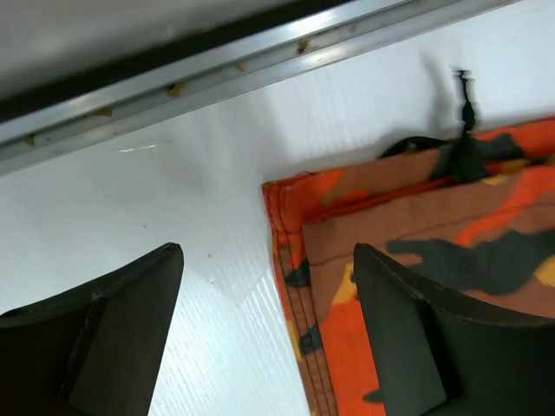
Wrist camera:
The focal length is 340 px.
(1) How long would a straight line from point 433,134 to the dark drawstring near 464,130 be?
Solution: The distance of point 433,134 from the dark drawstring near 464,130 is about 0.015 metres.
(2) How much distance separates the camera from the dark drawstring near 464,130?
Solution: The z-distance from the camera to the dark drawstring near 464,130 is 0.174 metres.
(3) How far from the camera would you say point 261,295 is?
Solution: From the viewpoint of this photo, point 261,295 is 0.195 metres away.
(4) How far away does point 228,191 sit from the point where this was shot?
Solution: The range from the camera to point 228,191 is 0.177 metres.
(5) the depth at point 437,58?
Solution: The picture puts point 437,58 at a depth of 0.170 metres.
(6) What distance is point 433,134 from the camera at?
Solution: In camera coordinates, point 433,134 has a depth of 0.180 metres.
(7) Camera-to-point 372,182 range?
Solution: The distance from the camera to point 372,182 is 0.173 metres.
